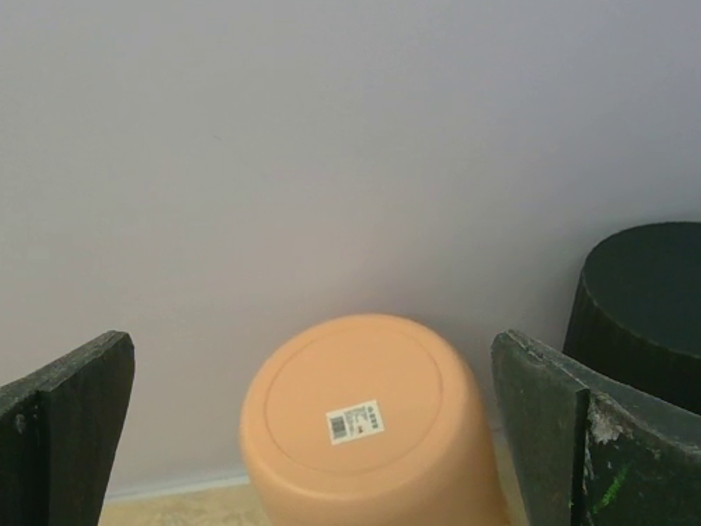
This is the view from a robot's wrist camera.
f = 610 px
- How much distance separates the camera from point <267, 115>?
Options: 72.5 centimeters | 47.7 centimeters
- 47.7 centimeters
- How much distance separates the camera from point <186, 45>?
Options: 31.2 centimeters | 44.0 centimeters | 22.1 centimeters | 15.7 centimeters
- 44.0 centimeters
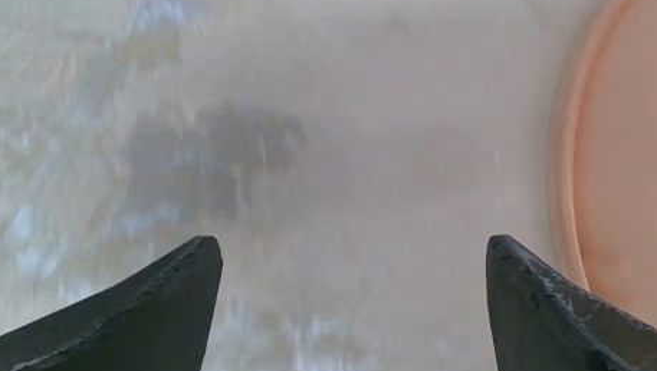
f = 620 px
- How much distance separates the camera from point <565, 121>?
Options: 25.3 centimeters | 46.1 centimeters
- 25.3 centimeters
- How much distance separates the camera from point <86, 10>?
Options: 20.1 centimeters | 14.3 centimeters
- 20.1 centimeters
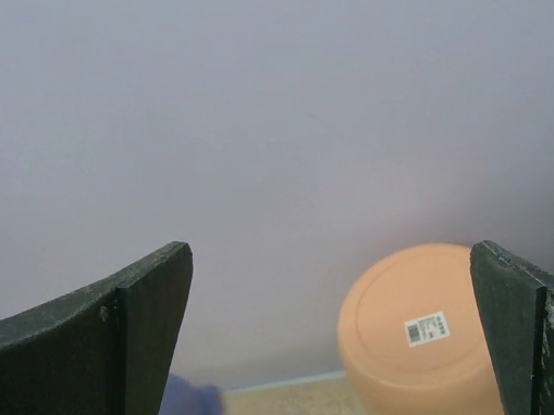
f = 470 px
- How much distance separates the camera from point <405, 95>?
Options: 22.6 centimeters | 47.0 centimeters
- 47.0 centimeters
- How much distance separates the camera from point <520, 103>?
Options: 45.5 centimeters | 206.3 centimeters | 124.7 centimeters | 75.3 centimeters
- 45.5 centimeters
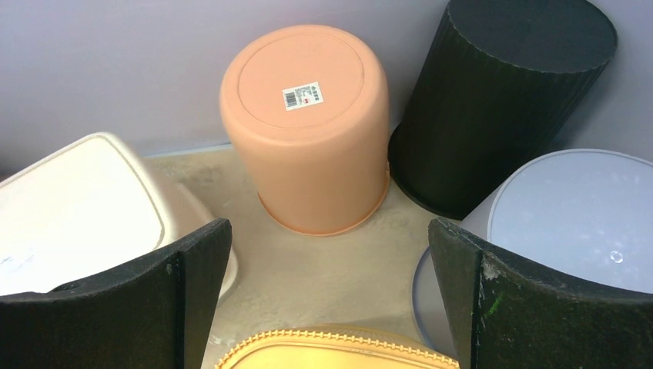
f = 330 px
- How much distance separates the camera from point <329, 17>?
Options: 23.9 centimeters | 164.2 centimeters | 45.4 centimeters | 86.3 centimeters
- 45.4 centimeters
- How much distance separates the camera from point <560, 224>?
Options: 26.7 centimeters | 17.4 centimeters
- 26.7 centimeters
